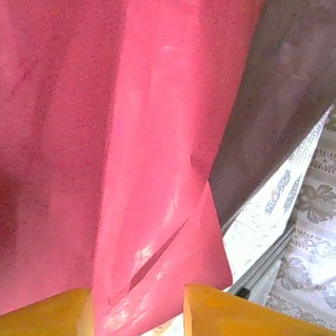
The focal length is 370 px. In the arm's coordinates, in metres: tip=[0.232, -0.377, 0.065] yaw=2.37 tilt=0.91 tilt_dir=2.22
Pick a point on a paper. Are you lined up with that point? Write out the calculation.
Paper: pixel (11, 83)
Where the gripper would land if lowered straight down: (21, 229)
Error right in the image: about 0.006 m, ignoring height (the point only appears left of the landing spot because of the viewpoint)
Error up in the image: about 0.047 m
Image right, in the arm's axes = (cos(yaw), sin(yaw)) = (cos(2.37), sin(2.37)) = (-0.717, 0.697)
Image up, in the arm's axes = (-sin(yaw), cos(yaw)) = (-0.697, -0.717)
Move = error right * image right + error up * image up = 0.006 * (-0.717, 0.697) + 0.047 * (-0.697, -0.717) = (-0.037, -0.030) m
New position = tip + move = (0.232, -0.377) + (-0.037, -0.030) = (0.195, -0.407) m
Length of the move = sqrt((-0.037)^2 + (-0.030)^2) = 0.048 m
Lined up (within 0.02 m)? 0.048 >= 0.02, so no
